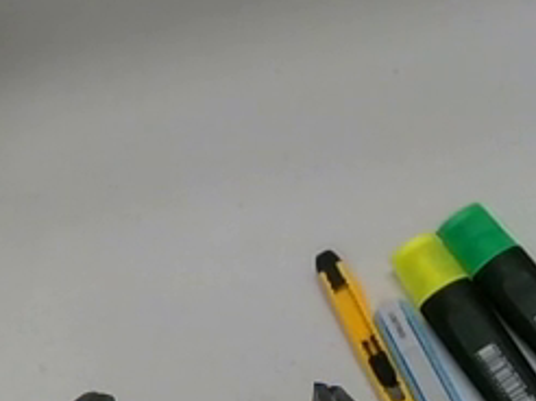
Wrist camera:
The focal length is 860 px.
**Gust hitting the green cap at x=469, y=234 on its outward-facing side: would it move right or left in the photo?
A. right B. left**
B

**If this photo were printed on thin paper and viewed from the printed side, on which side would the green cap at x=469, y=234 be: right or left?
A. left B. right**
B

